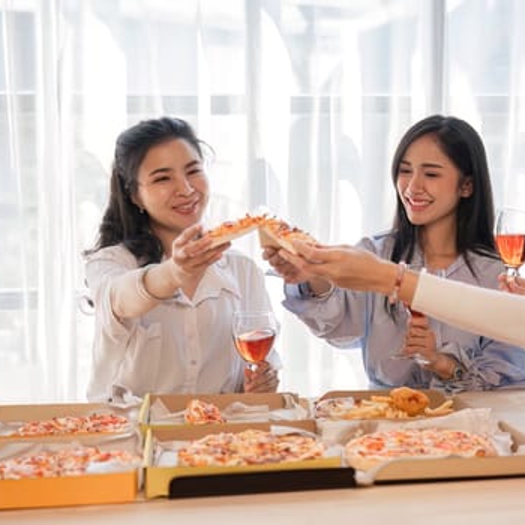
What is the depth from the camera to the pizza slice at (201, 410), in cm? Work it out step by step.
Edges: (182, 415), (223, 415)
True size parallel to the image plane ≈ 8.0 cm
Apparent size = 223 - 182 = 41 px
Focal length ≈ 990 px
Depth = focal length * true size / apparent size = 990 * 8.0 / 41 = 193.2 cm
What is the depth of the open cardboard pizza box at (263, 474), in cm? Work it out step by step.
Edges: (143, 477), (352, 469)
True size parallel to the image plane ≈ 34.7 cm
Apparent size = sqrt((352 - 143)^2 + (477 - 469)^2) = 209 px
Depth = focal length * true size / apparent size = 990 * 34.7 / 209 = 164.4 cm
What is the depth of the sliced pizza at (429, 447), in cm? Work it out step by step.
Edges: (345, 455), (487, 438)
True size parallel to the image plane ≈ 25.9 cm
Apparent size = sqrt((487 - 345)^2 + (455 - 438)^2) = 143 px
Depth = focal length * true size / apparent size = 990 * 25.9 / 143 = 179.3 cm
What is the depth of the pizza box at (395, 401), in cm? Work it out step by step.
Edges: (314, 404), (456, 404)
True size parallel to the image plane ≈ 31.9 cm
Apparent size = 456 - 314 = 142 px
Depth = focal length * true size / apparent size = 990 * 31.9 / 142 = 222.4 cm
